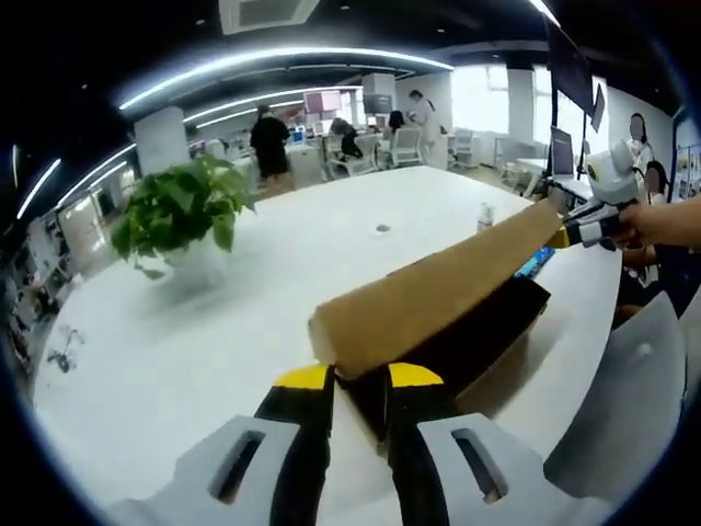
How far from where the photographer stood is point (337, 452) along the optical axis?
0.635 ft

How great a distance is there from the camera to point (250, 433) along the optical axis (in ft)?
0.167

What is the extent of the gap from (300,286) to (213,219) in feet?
0.712

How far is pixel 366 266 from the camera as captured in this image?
19.04 inches

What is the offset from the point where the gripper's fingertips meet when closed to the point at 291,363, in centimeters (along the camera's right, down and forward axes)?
(-9.4, 9.7, 17.6)

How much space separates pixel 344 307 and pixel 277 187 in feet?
9.232

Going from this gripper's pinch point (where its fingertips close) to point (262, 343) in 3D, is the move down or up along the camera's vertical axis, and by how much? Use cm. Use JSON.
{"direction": "down", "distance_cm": 8.2}

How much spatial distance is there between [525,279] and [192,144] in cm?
651.1

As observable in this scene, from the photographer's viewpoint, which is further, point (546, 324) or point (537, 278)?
point (537, 278)

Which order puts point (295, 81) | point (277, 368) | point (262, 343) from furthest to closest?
point (295, 81)
point (262, 343)
point (277, 368)

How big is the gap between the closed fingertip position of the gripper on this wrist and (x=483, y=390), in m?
0.230

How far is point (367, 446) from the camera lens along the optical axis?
198mm

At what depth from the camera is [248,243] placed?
0.617 meters

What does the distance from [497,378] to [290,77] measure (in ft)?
20.846

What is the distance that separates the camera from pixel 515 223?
165mm

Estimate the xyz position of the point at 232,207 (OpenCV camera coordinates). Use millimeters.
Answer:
(-292, -123, 468)

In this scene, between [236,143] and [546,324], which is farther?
[236,143]

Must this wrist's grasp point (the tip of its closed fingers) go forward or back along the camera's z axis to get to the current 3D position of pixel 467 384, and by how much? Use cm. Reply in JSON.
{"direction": "forward", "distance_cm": 5.3}

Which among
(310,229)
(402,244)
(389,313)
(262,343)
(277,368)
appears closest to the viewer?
(389,313)

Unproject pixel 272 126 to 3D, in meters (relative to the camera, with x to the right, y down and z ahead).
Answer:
(-0.983, -1.515, 2.163)

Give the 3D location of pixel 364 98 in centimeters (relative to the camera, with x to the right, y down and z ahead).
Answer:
(7.7, -254.5, 297.5)

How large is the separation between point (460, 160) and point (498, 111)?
1.585 m

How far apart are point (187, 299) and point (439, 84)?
6.468 metres

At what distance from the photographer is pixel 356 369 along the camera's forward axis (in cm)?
9.6

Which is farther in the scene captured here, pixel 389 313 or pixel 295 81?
pixel 295 81

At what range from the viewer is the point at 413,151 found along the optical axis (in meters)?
3.053

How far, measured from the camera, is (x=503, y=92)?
10.550ft
